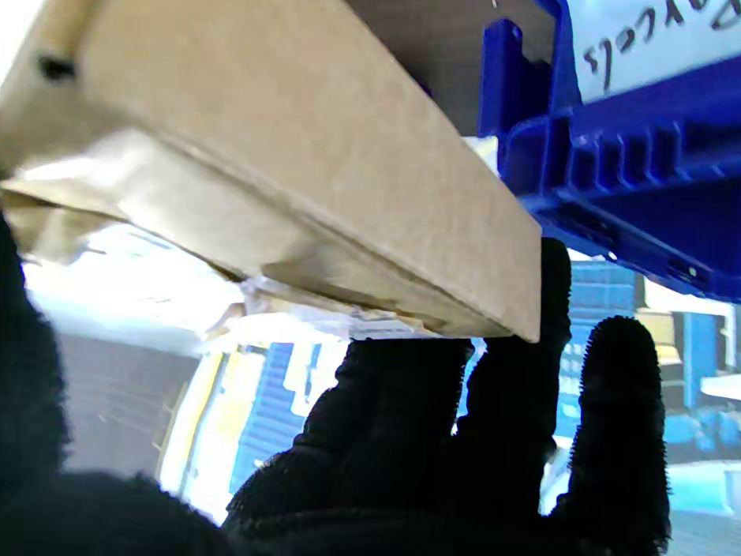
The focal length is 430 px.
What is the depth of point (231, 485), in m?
0.53
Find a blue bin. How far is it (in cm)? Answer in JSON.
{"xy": [720, 175], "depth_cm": 14.4}
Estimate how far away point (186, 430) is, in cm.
59.4
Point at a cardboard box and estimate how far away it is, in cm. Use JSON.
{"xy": [215, 118], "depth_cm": 4.7}
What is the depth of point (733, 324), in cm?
36.2
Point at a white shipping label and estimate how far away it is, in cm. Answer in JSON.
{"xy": [653, 31], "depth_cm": 17.4}
